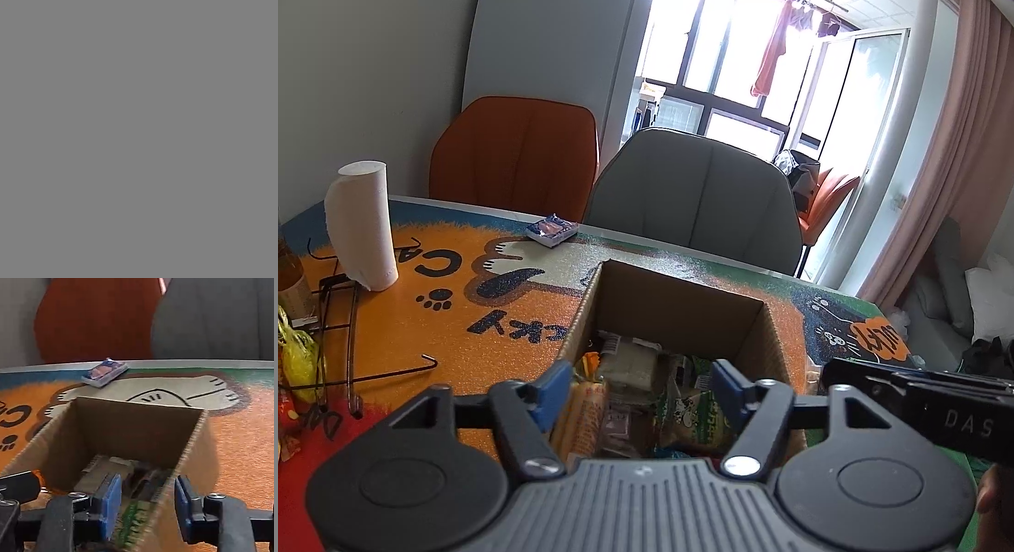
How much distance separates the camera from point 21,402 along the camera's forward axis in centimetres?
59.5

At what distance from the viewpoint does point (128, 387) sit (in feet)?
1.81

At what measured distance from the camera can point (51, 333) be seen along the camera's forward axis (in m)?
1.00

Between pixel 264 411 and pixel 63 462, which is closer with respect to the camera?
pixel 63 462

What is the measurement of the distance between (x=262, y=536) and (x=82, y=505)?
0.06 m

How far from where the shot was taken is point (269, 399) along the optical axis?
43.6 cm

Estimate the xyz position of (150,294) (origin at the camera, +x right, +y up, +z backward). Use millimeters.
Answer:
(37, 336, -868)

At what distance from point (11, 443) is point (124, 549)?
322 millimetres

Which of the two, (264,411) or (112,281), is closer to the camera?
(264,411)

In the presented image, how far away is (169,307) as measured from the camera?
0.69m

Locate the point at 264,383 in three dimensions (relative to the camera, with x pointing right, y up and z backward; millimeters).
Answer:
(195, 48, -470)

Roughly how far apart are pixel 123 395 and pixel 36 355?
0.74 m

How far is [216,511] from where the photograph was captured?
0.10m

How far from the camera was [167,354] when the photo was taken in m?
0.71

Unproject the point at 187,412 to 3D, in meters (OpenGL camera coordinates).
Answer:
(0.045, 0.002, -0.290)

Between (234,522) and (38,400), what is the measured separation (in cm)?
55.1

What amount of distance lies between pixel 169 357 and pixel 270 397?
1.017 feet

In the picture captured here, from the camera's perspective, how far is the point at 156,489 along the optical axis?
0.32m

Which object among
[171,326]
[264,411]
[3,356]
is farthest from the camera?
[3,356]

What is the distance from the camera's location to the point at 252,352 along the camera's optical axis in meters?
0.70

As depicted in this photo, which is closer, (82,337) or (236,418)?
(236,418)

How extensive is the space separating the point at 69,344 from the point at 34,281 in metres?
0.31

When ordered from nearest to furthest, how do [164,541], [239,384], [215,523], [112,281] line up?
1. [215,523]
2. [164,541]
3. [239,384]
4. [112,281]
